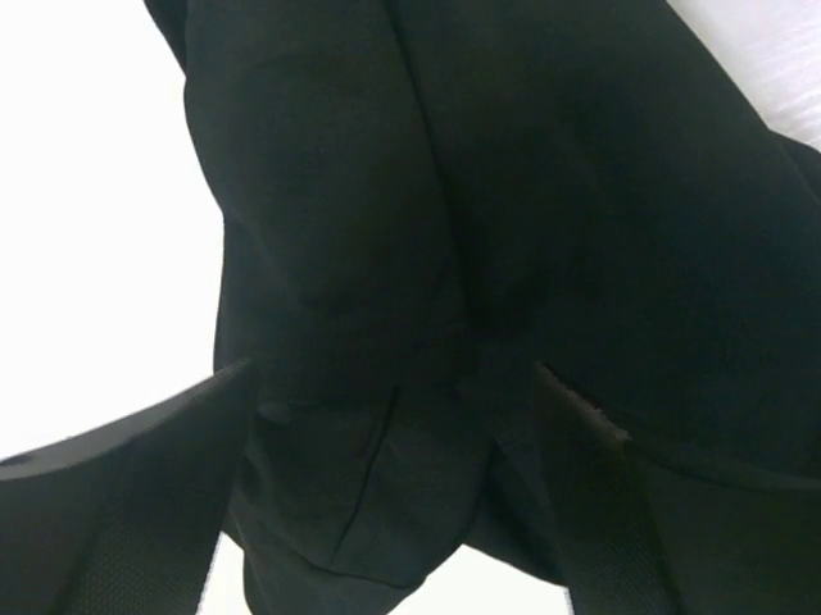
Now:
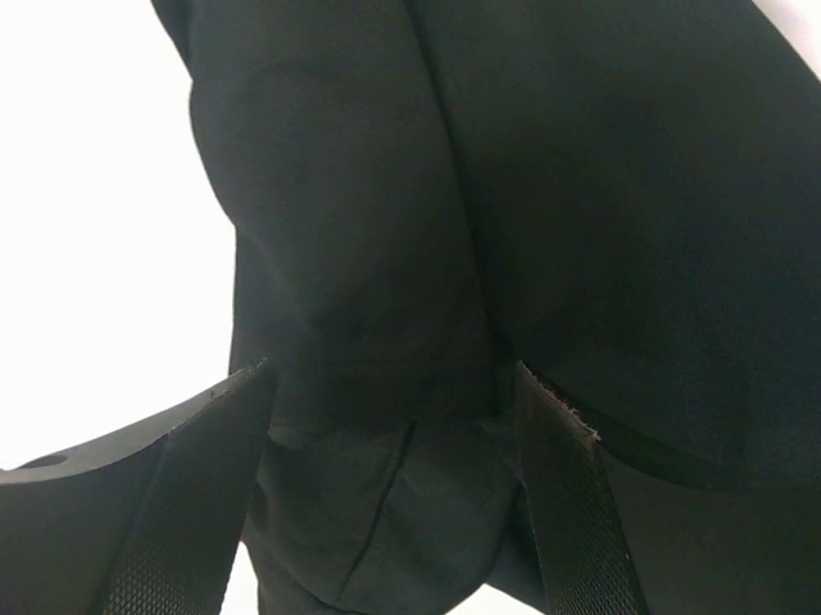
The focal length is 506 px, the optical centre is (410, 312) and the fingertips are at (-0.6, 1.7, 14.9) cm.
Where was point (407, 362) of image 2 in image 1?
[393, 334]
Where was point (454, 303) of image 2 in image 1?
[435, 278]
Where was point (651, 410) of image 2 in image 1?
[610, 373]
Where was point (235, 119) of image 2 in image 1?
[233, 112]
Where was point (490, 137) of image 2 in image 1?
[465, 130]
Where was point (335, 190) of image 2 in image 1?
[324, 176]
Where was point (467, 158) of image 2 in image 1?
[442, 146]
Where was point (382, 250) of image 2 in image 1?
[368, 230]
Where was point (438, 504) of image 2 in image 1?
[421, 468]
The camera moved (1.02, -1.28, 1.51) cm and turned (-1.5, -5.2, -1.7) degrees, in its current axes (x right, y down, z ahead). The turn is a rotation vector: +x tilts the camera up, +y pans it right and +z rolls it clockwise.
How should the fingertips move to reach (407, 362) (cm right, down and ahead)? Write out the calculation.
Match in image 1: (393, 334)
Lens distortion: small
Without the rotation = (393, 334) rotated by (1.5, 5.2, 1.7) degrees = (439, 321)
Shift in y = 321 - 362 = -41 px
Pixels from centre = 321 - 312 = 9 px
Depth = (focal length * move down - pixels from centre * move ahead) / shift = (506 * (-1.28) - 9 * 1.51) / (-41) = (-647.68 - 13.59) / (-41) = -661.27 / (-41) = 16.1 cm
Right of the camera = (x - centre x) * depth / focal length = (407 - 410) * 16.1 / 506 = -0.1 cm
Down from the camera = (y - centre y) * depth / focal length = (362 - 312) * 16.1 / 506 = 1.6 cm
Offset = (right, down, depth) - fingertips = (-0.1, 1.6, 16.1) - (-0.6, 1.7, 14.9) = (0.5, -0.1, 1.2) cm
Is that point where the fingertips would close? maybe
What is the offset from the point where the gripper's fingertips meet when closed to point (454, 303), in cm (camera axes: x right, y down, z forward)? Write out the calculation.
Match in image 1: (435, 278)
Lens distortion: small
Without the rotation = (435, 278) rotated by (1.5, 5.2, 1.7) degrees = (483, 266)
Shift in y = 266 - 303 = -37 px
Pixels from centre = 266 - 312 = -46 px
Depth = (focal length * move down - pixels from centre * move ahead) / shift = (506 * (-1.28) - (-46) * 1.51) / (-37) = (-647.68 - (-69.46)) / (-37) = -578.22 / (-37) = 15.6 cm
Right of the camera = (x - centre x) * depth / focal length = (454 - 410) * 15.6 / 506 = 1.4 cm
Down from the camera = (y - centre y) * depth / focal length = (303 - 312) * 15.6 / 506 = -0.3 cm
Offset = (right, down, depth) - fingertips = (1.4, -0.3, 15.6) - (-0.6, 1.7, 14.9) = (2.0, -2.0, 0.7) cm
Is that point where the fingertips would close? no
